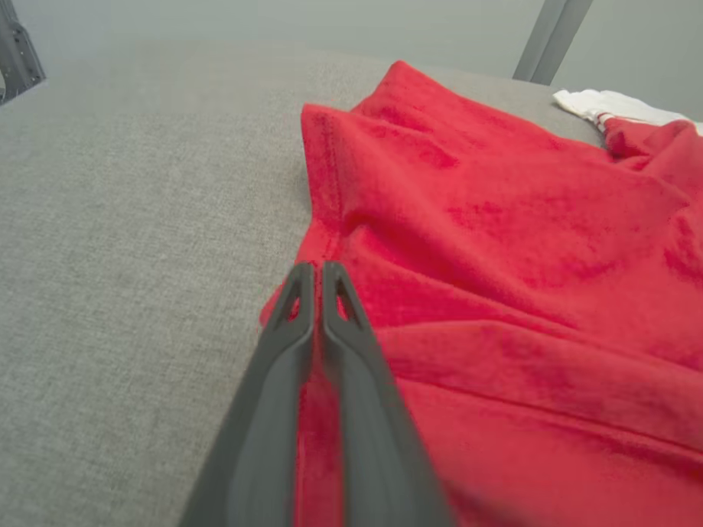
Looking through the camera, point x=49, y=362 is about 12.8 cm away.
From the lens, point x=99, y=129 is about 22.2 cm away.
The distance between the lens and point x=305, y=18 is 61.9 cm.
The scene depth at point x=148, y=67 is 29.2 cm.
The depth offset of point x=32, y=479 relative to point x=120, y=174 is -8.6 cm.
